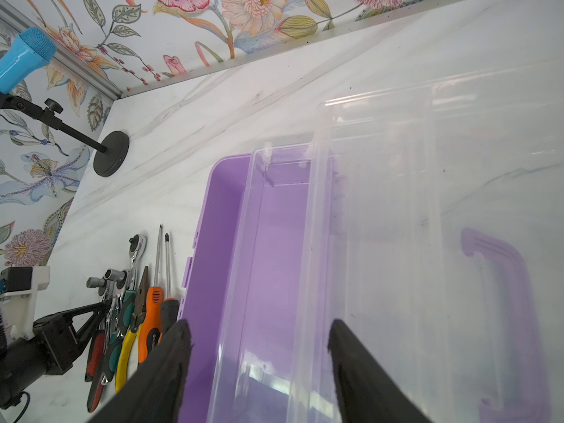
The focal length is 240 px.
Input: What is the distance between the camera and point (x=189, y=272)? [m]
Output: That's 0.259 metres.
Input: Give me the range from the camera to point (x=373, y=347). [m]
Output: 0.239 metres or so.
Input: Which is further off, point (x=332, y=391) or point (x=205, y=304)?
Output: Point (x=205, y=304) is deeper.
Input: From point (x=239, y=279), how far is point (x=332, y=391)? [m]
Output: The distance is about 0.150 metres.
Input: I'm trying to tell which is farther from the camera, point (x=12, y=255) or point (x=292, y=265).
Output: I think point (x=12, y=255).
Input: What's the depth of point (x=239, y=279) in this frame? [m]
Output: Depth: 0.311 metres.
